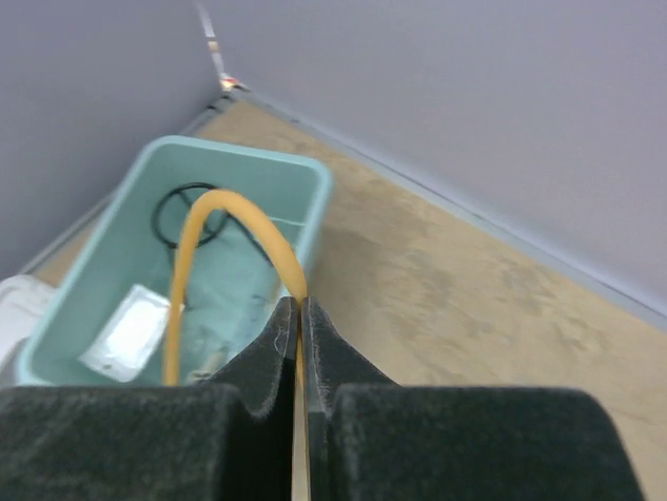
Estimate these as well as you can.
**Who is nearer to the camera, point <439, 26> or point <321, 380>?
A: point <439, 26> B: point <321, 380>**
B

**What's the distance to point <212, 18> from the camera position?
A: 67 cm B: 110 cm C: 41 cm**
A

**need distance point <321, 380> to point <504, 36>
A: 85 cm B: 42 cm**
B

**Determine the distance from point <259, 384> to point <212, 18>.
A: 71 cm B: 47 cm**
A

**camera to point <259, 384> distance pls
A: 5 cm B: 3 cm C: 2 cm D: 8 cm**
D

**So which is further, point <289, 149> or point <423, 22>?
A: point <423, 22> B: point <289, 149>**
B

**Depth estimate for point <504, 36>, please.
A: 41 cm B: 21 cm**
A

**Give the 3D distance separating point <289, 149> and point <439, 26>.
A: 29 cm B: 19 cm**
A

